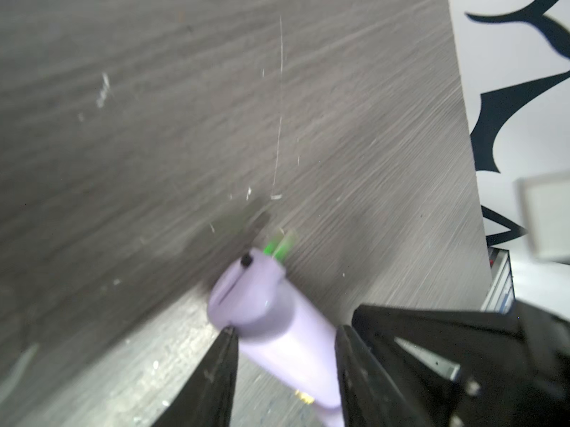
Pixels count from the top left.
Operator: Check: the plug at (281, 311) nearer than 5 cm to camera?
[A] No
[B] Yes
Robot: [A]
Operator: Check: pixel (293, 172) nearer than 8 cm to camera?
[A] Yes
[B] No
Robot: [B]
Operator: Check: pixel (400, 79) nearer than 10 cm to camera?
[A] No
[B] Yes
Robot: [A]
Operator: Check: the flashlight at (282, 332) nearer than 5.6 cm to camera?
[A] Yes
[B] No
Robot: [B]
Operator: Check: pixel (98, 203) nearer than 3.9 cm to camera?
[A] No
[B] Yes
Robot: [A]
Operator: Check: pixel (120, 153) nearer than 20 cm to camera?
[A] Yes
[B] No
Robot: [A]
